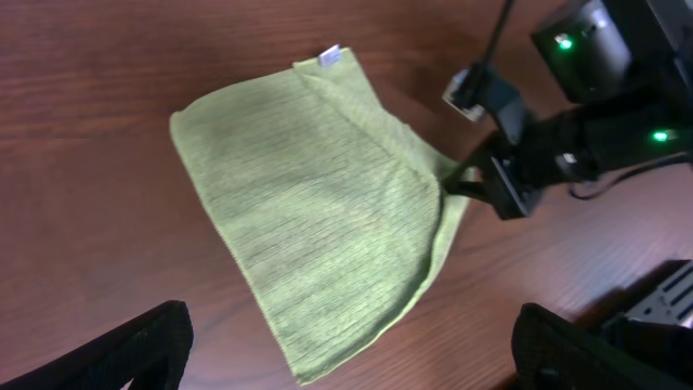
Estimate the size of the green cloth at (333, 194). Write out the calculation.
Actual span ≈ 28.9 cm
Endpoints: (270, 75), (400, 318)
Span in pixels = √((400 − 270)² + (318 − 75)²) = 276 px
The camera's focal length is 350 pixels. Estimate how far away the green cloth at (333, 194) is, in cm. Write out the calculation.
Depth = focal length × actual span ÷ span in pixels = 350 × 28.9 ÷ 276 = 36.6 cm
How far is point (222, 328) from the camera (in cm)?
31.0
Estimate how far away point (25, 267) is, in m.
0.274
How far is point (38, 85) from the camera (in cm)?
30.5
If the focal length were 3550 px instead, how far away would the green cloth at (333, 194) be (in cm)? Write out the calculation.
Depth = focal length × actual span ÷ span in pixels = 3550 × 28.9 ÷ 276 = 371.7 cm
